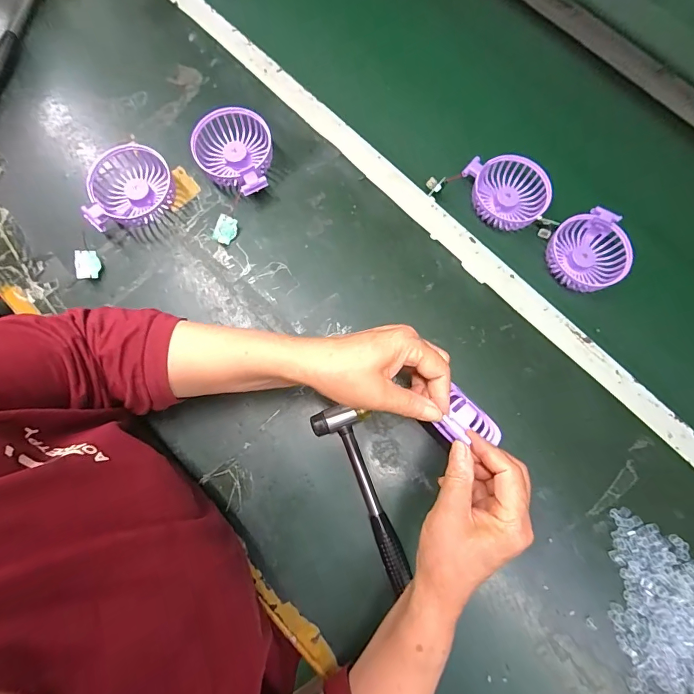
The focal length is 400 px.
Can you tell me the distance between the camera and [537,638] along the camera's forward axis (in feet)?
1.251

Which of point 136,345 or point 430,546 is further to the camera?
point 136,345

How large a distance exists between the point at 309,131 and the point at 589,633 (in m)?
0.618

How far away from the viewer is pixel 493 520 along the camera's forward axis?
0.287 metres

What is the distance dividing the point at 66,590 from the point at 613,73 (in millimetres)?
817

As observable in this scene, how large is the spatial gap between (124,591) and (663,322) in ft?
1.977

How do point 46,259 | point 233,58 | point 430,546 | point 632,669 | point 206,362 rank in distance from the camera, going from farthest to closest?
1. point 233,58
2. point 46,259
3. point 632,669
4. point 206,362
5. point 430,546

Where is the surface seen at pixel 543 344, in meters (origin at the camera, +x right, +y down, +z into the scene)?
(0.219, -0.003, 0.445)

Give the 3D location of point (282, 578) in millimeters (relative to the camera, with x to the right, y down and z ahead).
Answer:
(-64, 229, 395)

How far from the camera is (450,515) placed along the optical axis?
0.970 feet

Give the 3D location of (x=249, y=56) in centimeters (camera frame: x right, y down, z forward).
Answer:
(-12.8, -38.2, 52.5)

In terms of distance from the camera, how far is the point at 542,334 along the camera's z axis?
0.448 meters

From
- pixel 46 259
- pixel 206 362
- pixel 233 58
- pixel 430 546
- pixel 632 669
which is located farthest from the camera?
pixel 233 58

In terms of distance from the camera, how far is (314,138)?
492 millimetres

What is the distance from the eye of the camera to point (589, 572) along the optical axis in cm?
39.2

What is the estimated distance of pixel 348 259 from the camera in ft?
1.520

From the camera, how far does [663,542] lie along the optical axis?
39.3cm

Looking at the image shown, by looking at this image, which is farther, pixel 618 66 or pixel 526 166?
pixel 618 66

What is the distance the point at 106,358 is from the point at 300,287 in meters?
0.209

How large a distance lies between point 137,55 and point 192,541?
586mm

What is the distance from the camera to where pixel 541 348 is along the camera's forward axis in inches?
17.44

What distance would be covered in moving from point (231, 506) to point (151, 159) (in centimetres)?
39.9

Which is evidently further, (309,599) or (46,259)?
(46,259)
